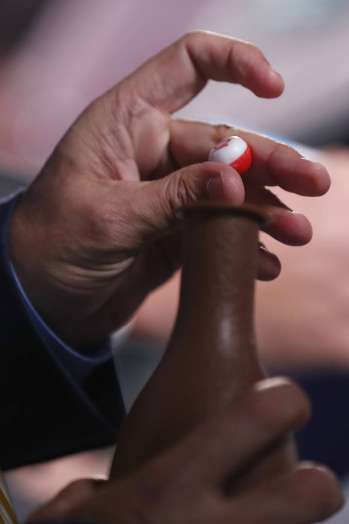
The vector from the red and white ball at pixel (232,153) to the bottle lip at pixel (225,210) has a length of 3.8 inches.
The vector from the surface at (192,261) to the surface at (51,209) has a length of 5.4 inches.
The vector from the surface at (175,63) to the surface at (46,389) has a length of 7.5 inches.
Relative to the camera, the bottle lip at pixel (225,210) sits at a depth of 10.0 inches.
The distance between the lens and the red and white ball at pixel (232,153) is 13.6 inches.
